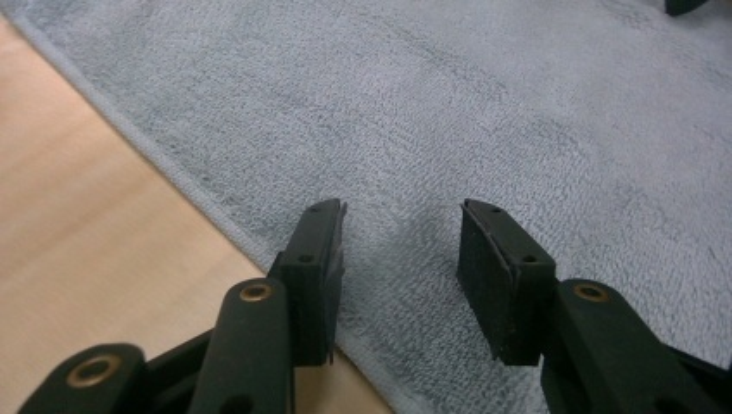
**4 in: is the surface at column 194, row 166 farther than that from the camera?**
Yep

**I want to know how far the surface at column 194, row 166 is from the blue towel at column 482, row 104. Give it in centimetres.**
~12.9 cm

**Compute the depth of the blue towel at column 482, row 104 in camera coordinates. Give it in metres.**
~0.177 m

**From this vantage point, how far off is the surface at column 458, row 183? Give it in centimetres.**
~15.2 cm

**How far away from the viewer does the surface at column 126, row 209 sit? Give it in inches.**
~5.3 in

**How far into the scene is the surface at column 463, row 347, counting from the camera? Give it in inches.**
~4.1 in

